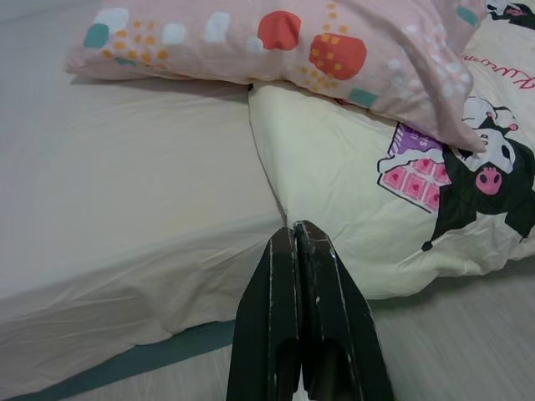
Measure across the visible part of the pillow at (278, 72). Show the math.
True span ≈ 63.3 cm
Edge pixels: (67, 70), (470, 75)
Span in the image = sqrt((470 - 67)^2 + (75 - 70)^2) = 403 px
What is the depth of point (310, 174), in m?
0.442
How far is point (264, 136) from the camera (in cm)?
49.4
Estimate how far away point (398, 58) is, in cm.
43.4
